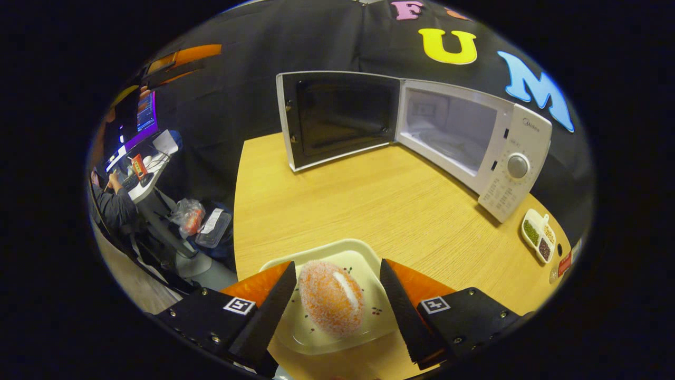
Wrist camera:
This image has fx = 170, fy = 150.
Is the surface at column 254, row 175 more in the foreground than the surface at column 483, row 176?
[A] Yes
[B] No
B
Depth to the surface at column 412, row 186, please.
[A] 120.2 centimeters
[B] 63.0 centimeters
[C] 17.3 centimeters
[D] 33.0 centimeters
D
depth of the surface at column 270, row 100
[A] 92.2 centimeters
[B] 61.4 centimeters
A
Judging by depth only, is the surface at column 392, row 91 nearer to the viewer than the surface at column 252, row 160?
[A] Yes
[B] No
A
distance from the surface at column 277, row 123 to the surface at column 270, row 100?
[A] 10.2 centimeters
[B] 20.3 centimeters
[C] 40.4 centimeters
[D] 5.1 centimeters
B
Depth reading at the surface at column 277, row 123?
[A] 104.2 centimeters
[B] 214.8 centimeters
A
